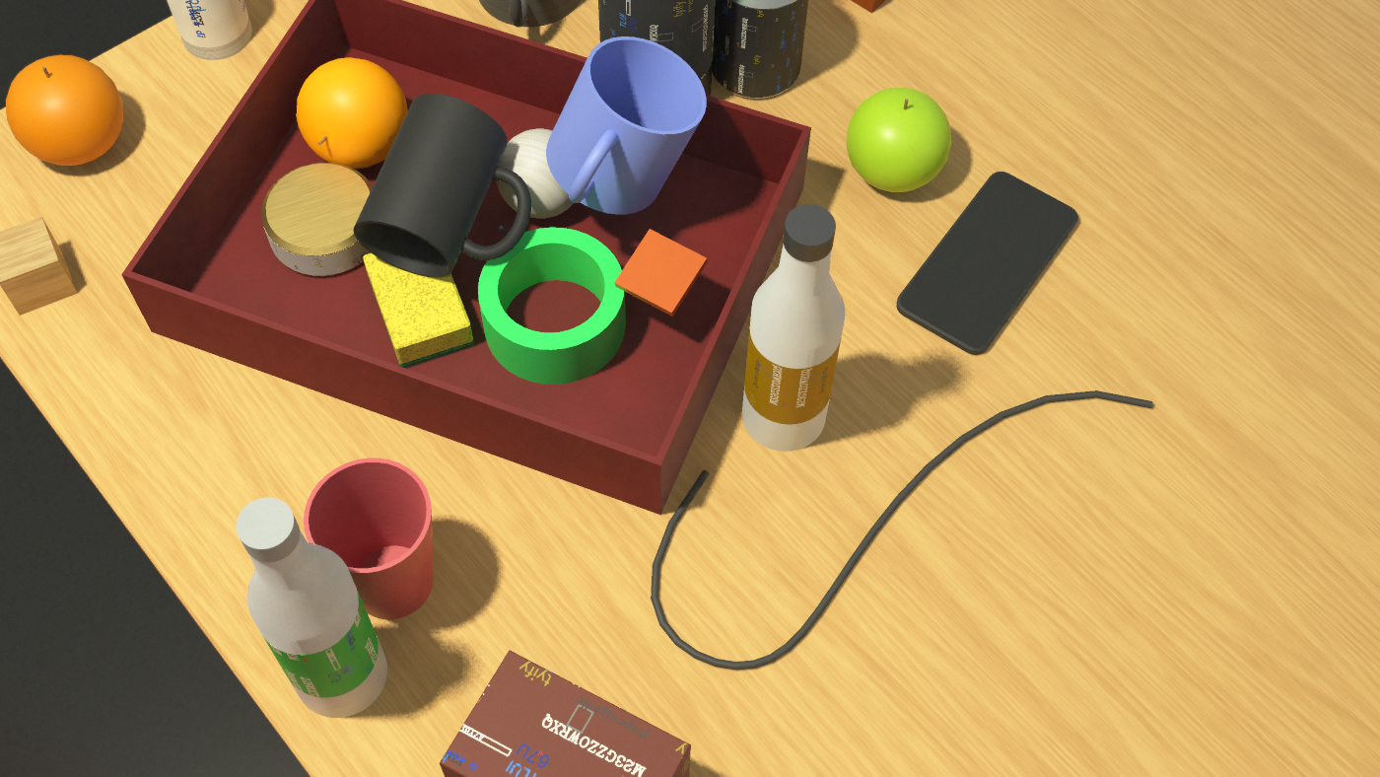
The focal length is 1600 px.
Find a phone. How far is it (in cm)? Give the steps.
Position in the image: (987, 262)
Edge pixels: (947, 232), (1028, 290)
Span in pixels = √((1028 - 947)² + (290 - 232)²) = 100 px
Actual span ≈ 7.6 cm
Depth = focal length × actual span / span in pixels = 1600 × 7.6 / 100 = 121.6 cm
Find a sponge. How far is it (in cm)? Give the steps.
Position in the image: (419, 313)
Edge pixels: (382, 313), (455, 287)
Span in pixels = √((455 - 382)² + (313 - 287)²) = 77 px
Actual span ≈ 5.5 cm
Depth = focal length × actual span / span in pixels = 1600 × 5.5 / 77 = 114.3 cm
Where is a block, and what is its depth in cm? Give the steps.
Position in the image: (33, 267)
Edge pixels: (14, 226), (45, 305)
Span in pixels = √((45 - 14)² + (305 - 226)²) = 85 px
Actual span ≈ 6.0 cm
Depth = focal length × actual span / span in pixels = 1600 × 6.0 / 85 = 112.9 cm
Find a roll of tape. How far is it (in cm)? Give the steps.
Position in the image: (550, 264)
Edge pixels: (541, 228), (564, 383)
Span in pixels = √((564 - 541)² + (383 - 228)²) = 157 px
Actual span ≈ 11.4 cm
Depth = focal length × actual span / span in pixels = 1600 × 11.4 / 157 = 116.2 cm
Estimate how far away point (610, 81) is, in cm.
116.5
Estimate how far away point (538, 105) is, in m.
1.27
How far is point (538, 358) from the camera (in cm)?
111.5
